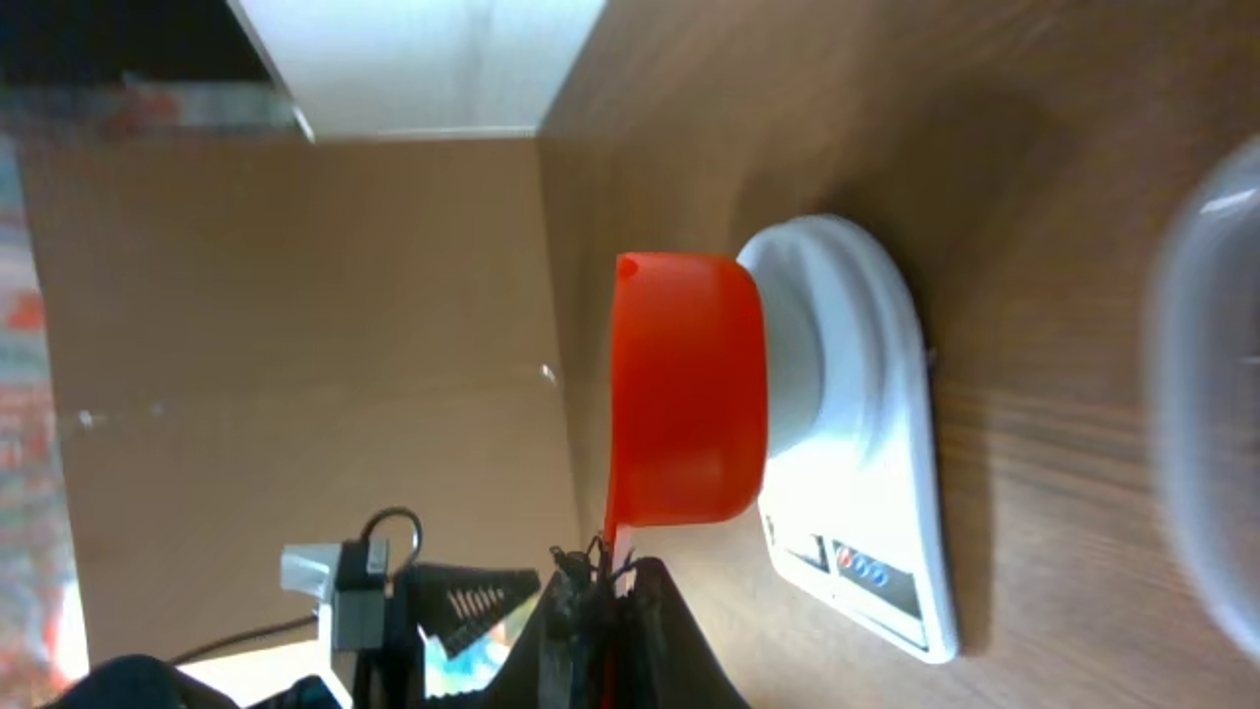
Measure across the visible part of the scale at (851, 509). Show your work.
Real size ~ 22.1 cm
Opposite edges: (817, 217), (864, 626)
Size in pixels = sqrt((864 - 817)**2 + (626 - 217)**2) = 412 px
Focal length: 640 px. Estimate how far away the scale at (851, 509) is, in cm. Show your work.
Distance = focal length * real size / size in pixels = 640 * 22.1 / 412 = 34.3 cm
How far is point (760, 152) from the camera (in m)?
0.424
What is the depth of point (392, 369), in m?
1.062
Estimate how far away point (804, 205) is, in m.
0.383
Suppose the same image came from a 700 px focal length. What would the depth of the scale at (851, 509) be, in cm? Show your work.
Distance = focal length * real size / size in pixels = 700 * 22.1 / 412 = 37.5 cm
